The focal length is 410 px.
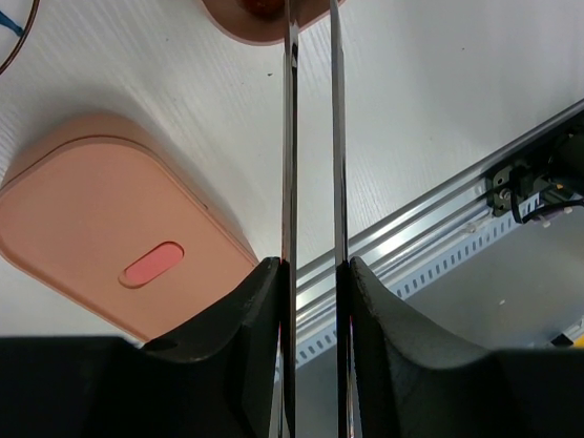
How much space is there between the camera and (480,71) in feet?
1.158

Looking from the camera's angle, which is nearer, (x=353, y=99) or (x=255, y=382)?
(x=255, y=382)

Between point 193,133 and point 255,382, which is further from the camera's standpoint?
point 193,133

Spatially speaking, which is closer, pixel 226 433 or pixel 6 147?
pixel 226 433

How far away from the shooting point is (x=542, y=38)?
1.173ft

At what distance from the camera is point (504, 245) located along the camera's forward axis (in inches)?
20.37

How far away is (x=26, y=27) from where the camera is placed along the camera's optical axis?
8.28 inches

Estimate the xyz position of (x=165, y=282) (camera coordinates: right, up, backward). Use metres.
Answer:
(-0.088, -0.044, -0.291)

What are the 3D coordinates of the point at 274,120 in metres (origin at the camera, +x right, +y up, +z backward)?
(-0.013, 0.073, -0.305)

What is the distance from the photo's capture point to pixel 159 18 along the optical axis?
240mm

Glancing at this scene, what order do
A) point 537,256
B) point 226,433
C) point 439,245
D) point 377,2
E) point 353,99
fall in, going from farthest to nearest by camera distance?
point 537,256, point 439,245, point 353,99, point 377,2, point 226,433

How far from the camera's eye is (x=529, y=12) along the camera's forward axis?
33.7 centimetres

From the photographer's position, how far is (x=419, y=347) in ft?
0.236

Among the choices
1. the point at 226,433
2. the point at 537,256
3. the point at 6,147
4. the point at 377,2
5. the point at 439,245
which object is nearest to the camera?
the point at 226,433

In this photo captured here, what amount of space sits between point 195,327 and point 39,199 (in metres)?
0.184

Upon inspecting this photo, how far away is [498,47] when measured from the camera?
346mm

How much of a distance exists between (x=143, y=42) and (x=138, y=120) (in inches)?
1.92

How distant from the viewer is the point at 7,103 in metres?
0.236

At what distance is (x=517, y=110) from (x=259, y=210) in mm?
277

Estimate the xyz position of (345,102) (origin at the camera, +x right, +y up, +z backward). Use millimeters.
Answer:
(41, 91, -317)

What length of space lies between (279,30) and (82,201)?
150 mm

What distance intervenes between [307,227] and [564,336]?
27.55 inches

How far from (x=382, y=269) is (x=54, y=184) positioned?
319mm
